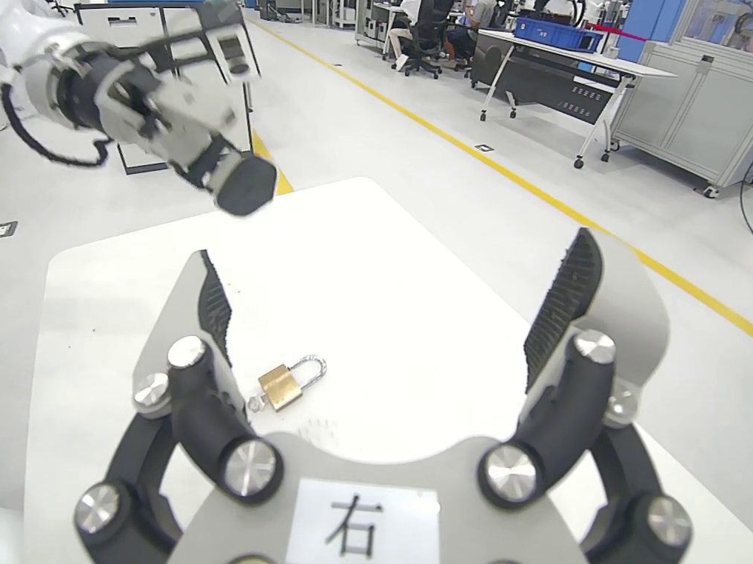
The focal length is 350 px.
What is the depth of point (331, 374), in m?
0.426
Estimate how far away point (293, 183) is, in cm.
218.6
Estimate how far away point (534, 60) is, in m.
2.832
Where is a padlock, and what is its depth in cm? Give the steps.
Location: (282, 389)
Opposite edges: (275, 367), (296, 399)
Span in the image = sqrt((296 - 275)^2 + (399 - 367)^2) = 38 px
True span ≈ 4.5 cm
Distance from the camera = focal length * true span / span in the image = 350 * 4.5 / 38 = 41.4 cm
